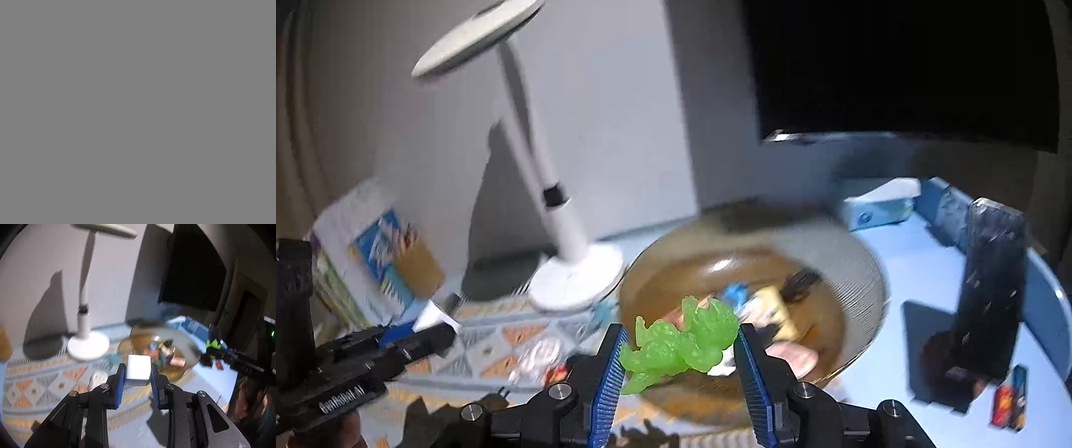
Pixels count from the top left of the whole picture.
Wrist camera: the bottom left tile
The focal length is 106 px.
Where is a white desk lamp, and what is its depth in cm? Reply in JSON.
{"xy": [88, 344], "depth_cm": 34.4}
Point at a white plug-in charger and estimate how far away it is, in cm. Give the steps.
Pixel: (138, 369)
Edge pixels: (126, 369), (151, 370)
Span in pixels = √((151 - 126)² + (370 - 369)²) = 25 px
Real span ≈ 2.5 cm
Depth = focal length × real span / span in pixels = 106 × 2.5 / 25 = 10.6 cm
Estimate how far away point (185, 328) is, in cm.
68.0
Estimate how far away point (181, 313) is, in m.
0.762
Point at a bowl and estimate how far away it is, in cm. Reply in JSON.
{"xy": [141, 336], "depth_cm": 44.0}
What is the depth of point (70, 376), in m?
0.245
